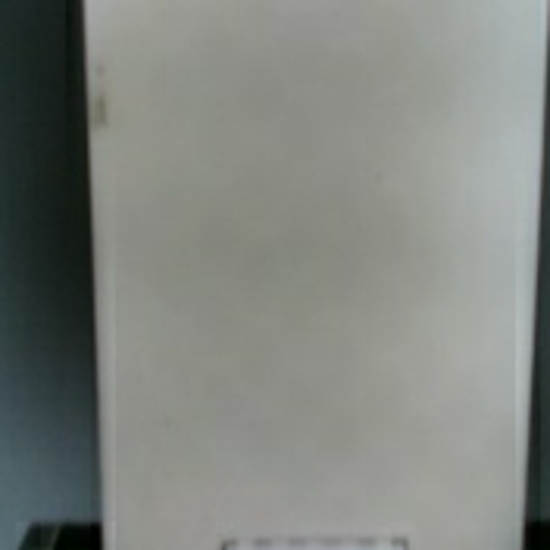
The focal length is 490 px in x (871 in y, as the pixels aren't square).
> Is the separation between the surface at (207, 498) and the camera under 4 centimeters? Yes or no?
No.
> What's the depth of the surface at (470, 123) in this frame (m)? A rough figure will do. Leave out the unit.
0.07
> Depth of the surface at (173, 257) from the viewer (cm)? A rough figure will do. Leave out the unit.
7
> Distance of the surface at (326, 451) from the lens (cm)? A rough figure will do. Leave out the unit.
7
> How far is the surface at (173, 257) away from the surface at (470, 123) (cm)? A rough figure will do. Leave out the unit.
4
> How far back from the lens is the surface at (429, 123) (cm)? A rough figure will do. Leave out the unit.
7
